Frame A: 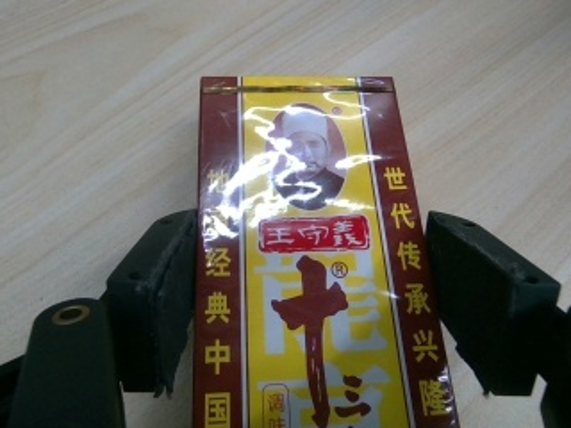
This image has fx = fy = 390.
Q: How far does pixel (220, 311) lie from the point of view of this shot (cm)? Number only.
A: 7.9
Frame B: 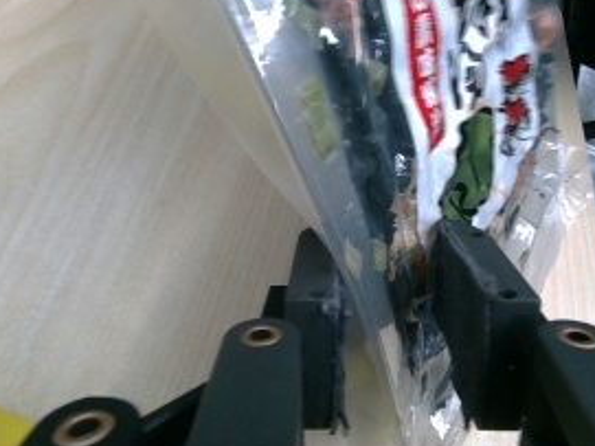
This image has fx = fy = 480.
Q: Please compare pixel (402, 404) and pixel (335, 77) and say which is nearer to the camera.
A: pixel (335, 77)
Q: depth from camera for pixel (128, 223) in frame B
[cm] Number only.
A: 15.7
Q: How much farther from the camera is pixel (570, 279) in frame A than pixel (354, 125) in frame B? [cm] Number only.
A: 4.1
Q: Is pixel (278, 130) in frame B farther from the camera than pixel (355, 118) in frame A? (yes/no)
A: no
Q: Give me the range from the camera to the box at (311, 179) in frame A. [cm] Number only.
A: 9.1
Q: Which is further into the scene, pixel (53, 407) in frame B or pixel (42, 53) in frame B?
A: pixel (42, 53) in frame B
